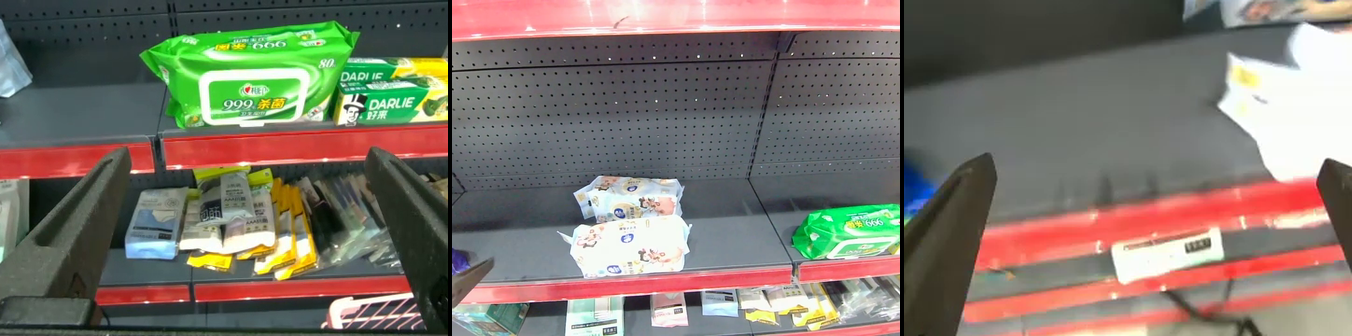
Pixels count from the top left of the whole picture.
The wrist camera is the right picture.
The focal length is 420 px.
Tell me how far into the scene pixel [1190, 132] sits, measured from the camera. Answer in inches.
~13.3in.
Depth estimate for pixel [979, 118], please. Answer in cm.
~36.0cm.
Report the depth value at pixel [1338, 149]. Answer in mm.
~270mm.
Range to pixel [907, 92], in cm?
~37.7cm.
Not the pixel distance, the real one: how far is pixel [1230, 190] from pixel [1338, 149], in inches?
~3.1in.
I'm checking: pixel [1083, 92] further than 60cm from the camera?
No.
